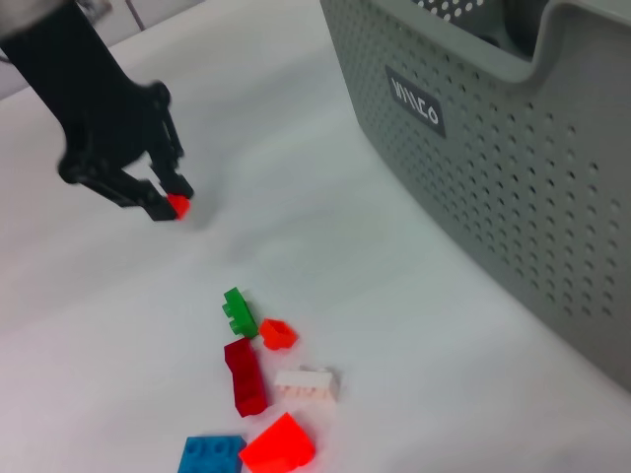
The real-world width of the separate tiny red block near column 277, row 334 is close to 0.020 m.
